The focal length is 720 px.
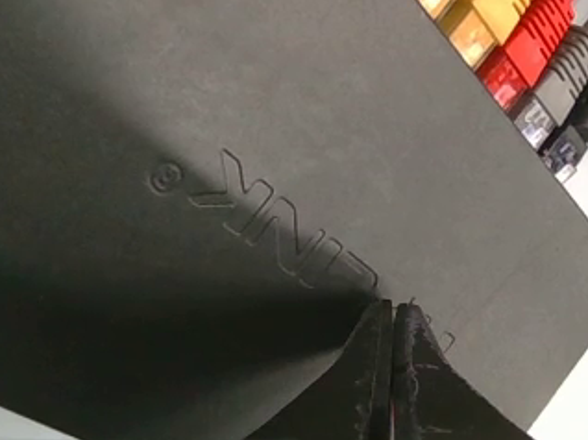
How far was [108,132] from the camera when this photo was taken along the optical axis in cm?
11.5

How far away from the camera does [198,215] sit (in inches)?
4.96

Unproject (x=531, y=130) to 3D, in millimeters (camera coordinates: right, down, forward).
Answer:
(55, -21, 162)

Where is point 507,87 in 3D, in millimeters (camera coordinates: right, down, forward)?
(47, -29, 155)

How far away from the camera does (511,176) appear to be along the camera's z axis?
0.507ft

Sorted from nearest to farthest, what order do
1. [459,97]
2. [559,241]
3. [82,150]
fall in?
[82,150]
[459,97]
[559,241]

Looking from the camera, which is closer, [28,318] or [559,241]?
[28,318]

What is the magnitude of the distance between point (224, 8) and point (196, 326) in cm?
5.5

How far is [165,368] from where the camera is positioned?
5.17 inches

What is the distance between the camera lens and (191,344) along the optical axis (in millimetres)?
132

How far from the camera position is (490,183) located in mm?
153

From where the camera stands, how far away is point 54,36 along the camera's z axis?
10.8 cm

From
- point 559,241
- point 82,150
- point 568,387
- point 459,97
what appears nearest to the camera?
point 82,150

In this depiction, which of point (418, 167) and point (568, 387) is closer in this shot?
point (418, 167)

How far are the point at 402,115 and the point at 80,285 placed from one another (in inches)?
2.55

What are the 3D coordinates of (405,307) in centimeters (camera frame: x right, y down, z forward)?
(2.3, 1.8, 14.4)

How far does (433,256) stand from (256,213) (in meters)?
0.04

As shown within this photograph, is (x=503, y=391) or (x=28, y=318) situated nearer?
(x=28, y=318)

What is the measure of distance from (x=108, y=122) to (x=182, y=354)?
1.69 inches

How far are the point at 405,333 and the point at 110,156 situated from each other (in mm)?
57

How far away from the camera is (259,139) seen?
12.7 centimetres

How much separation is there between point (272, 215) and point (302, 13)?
1.39 inches

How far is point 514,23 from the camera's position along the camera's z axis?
15.2cm
